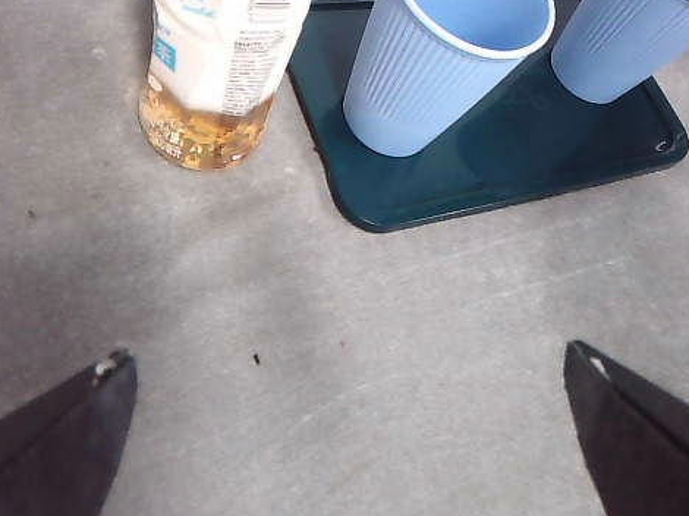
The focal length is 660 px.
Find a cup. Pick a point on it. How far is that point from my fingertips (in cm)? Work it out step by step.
Where the fingertips would meet: at (358, 365), depth ≈ 12.3 cm
Cup: at (463, 5), depth ≈ 35.6 cm
Forward = object depth - fingertip depth = 35.6 - 12.3 = 23.3 cm
Right of the fingertips ≈ 5.8 cm
Down from the fingertips ≈ -13.6 cm
Straight-line distance = sqrt(forward^2 + right^2 + down^2) = sqrt(23.3^2 + 5.8^2 + (-13.6)^2) = 27.6 cm
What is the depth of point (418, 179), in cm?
39.6
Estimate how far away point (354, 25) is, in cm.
43.8
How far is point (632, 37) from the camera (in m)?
0.405
